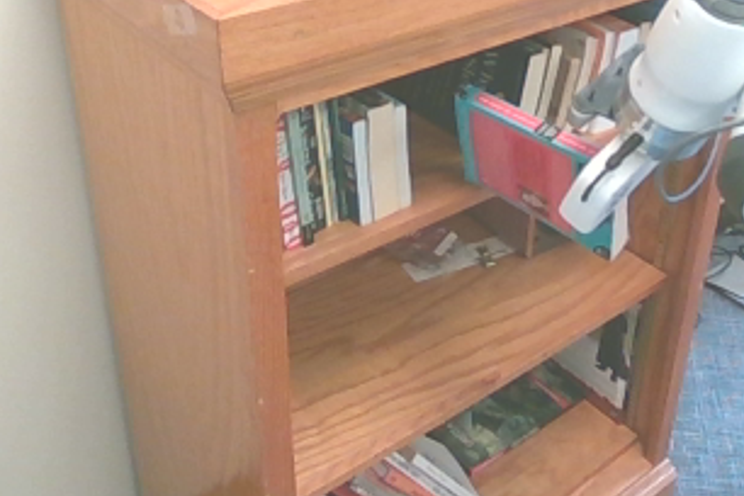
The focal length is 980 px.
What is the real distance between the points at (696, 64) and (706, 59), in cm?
1.0
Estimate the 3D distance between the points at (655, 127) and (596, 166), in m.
0.060
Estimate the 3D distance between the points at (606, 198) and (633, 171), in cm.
3.3
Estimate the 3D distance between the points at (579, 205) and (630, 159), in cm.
6.0
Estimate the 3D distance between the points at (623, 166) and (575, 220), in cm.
6.9
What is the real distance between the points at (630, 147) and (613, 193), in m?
0.042
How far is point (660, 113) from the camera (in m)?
0.805
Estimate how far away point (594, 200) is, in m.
0.843
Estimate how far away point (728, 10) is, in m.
0.718
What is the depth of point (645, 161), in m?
0.850
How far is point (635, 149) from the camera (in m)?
0.836
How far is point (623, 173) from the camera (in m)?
0.837
